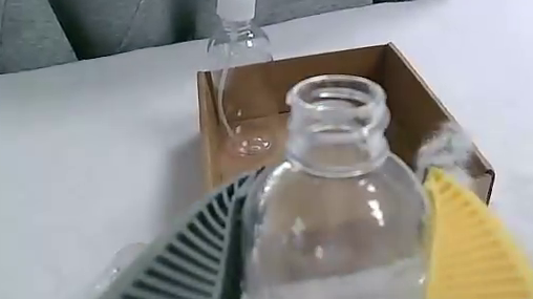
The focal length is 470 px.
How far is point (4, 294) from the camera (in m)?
0.274
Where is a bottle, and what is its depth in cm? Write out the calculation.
Position in the image: (337, 218)
Edge pixels: (244, 203), (430, 208)
Size in the image = √((430 - 244)² + (208 - 203)²) = 186 px
Real size ≈ 4.1 cm
Depth = focal length · real size / size in the image = 470 · 4.1 / 186 = 10.4 cm
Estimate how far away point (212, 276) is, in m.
0.085
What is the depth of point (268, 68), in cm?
36.8
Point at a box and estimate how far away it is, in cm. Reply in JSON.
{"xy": [419, 112], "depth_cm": 34.6}
